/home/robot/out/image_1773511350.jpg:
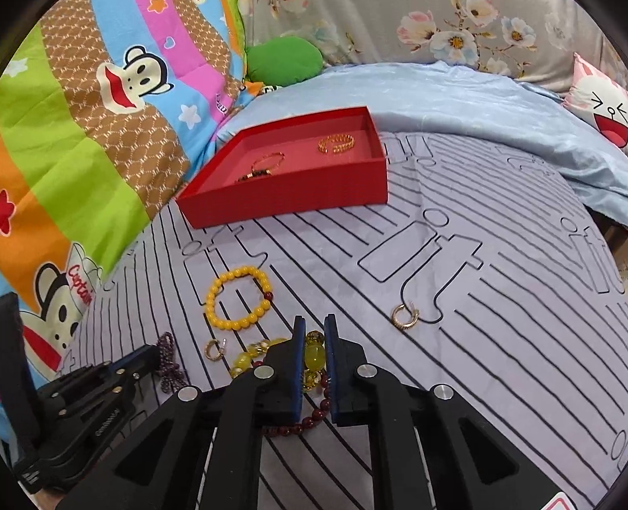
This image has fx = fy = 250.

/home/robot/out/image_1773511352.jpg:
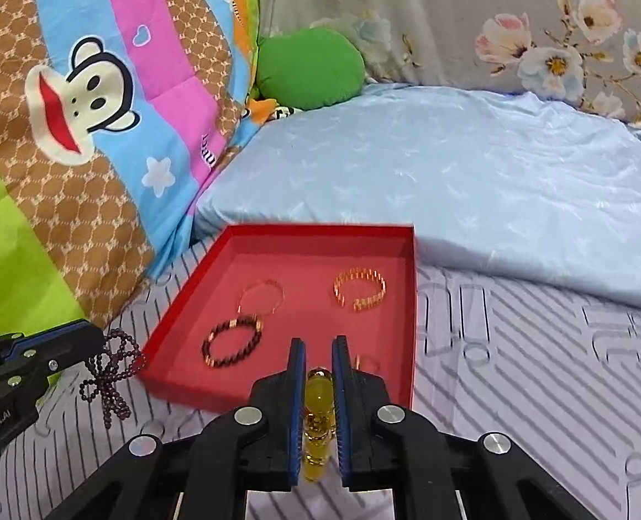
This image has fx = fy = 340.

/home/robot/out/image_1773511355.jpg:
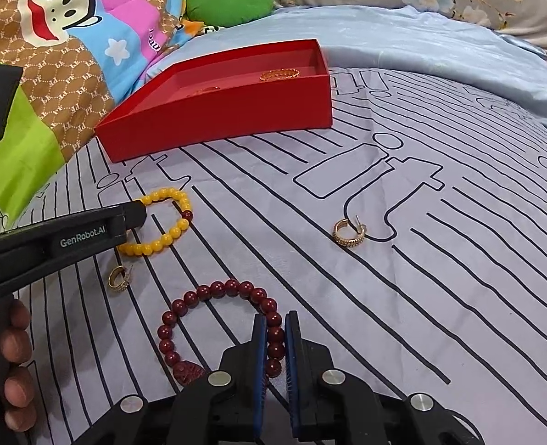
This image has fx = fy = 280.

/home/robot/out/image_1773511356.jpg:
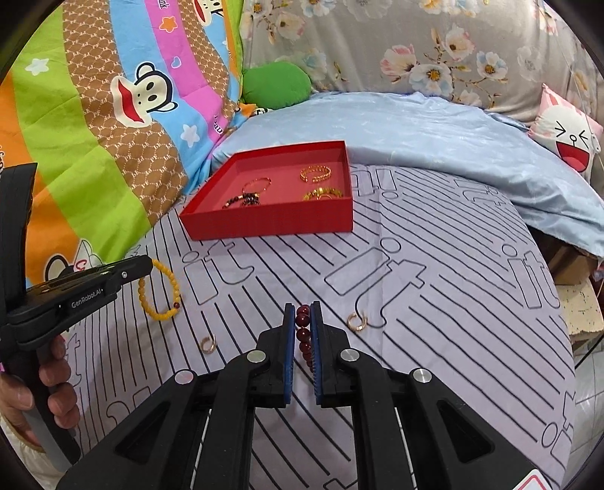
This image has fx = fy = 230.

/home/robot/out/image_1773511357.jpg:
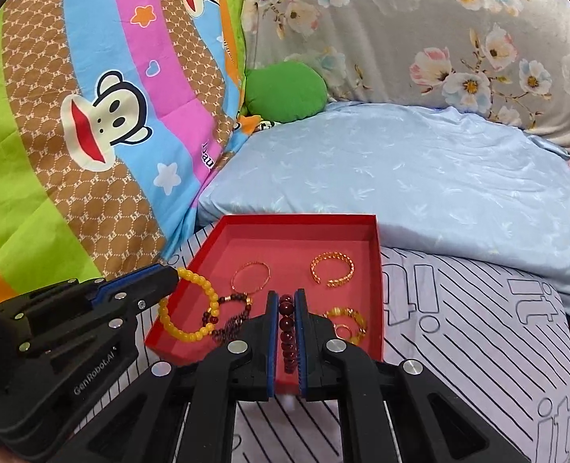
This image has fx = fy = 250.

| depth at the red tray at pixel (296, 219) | 367 mm |
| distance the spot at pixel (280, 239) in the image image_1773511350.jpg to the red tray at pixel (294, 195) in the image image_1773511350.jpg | 47 mm |
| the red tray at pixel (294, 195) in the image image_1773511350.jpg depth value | 244 mm |
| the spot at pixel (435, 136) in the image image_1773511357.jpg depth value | 604 mm |
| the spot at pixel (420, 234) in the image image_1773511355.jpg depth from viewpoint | 145 mm |
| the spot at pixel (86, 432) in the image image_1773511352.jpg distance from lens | 256 mm |
